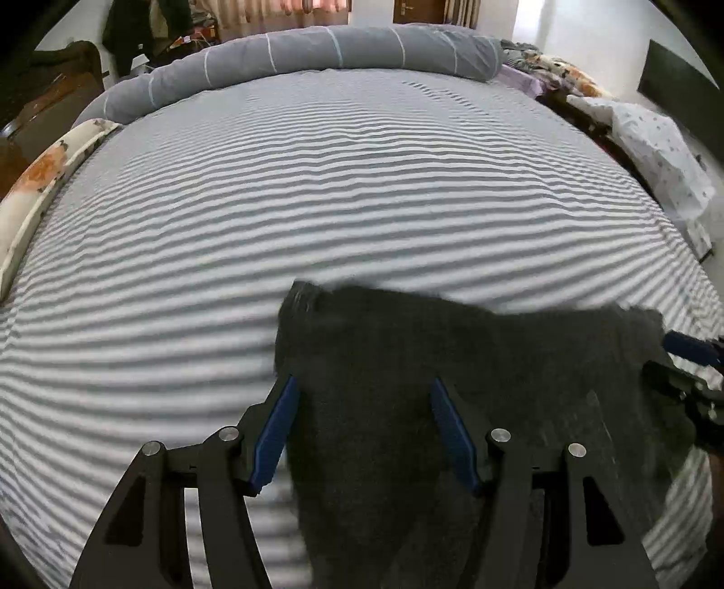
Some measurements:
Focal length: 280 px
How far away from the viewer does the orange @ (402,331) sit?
Not in this picture
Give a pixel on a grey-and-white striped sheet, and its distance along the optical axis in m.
(362,181), 0.241 m
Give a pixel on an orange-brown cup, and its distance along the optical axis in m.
Not found
